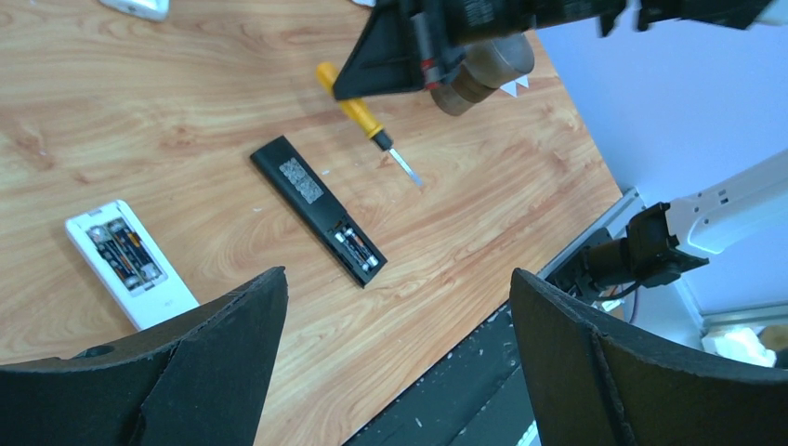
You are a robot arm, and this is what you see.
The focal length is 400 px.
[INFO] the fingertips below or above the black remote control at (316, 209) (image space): below
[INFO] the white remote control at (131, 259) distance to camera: 10.0 inches
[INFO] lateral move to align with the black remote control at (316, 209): left: 2.9 inches
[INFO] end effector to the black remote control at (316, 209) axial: 6.0 inches
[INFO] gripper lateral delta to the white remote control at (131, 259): left: 6.8 inches
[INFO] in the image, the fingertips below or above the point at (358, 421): above
